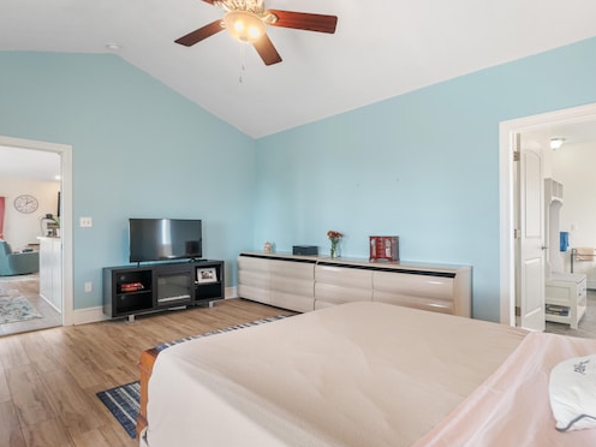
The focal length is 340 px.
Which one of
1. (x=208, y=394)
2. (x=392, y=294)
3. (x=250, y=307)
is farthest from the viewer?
(x=250, y=307)

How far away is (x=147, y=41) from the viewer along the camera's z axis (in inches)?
157

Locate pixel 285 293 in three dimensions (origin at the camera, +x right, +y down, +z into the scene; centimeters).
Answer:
(-15, 92, 452)

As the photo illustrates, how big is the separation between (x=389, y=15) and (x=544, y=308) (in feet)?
11.2

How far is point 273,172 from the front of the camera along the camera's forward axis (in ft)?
17.9

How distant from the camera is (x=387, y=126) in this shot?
3.89m

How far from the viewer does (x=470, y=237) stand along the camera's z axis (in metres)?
3.18

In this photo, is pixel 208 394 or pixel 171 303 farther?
pixel 171 303

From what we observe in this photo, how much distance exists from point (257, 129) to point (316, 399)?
491 cm

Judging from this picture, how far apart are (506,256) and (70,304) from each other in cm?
466

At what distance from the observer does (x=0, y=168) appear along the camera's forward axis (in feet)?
26.8

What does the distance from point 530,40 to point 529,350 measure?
2593 millimetres

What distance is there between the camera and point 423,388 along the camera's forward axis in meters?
1.04

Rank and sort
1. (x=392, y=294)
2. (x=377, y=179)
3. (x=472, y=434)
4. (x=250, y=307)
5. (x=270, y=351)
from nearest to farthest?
(x=472, y=434) < (x=270, y=351) < (x=392, y=294) < (x=377, y=179) < (x=250, y=307)

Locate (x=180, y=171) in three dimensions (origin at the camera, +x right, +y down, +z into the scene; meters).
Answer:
(-1.63, -0.74, 4.99)

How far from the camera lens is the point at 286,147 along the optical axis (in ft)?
17.1

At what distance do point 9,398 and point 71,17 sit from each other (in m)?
3.28

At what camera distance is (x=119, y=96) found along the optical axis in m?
4.48

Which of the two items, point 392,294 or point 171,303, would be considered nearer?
point 392,294

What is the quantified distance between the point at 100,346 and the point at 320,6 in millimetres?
3660

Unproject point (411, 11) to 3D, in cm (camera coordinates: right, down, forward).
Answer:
(92, -170, 268)

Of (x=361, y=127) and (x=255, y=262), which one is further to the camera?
(x=255, y=262)

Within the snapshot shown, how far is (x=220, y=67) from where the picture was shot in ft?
13.6
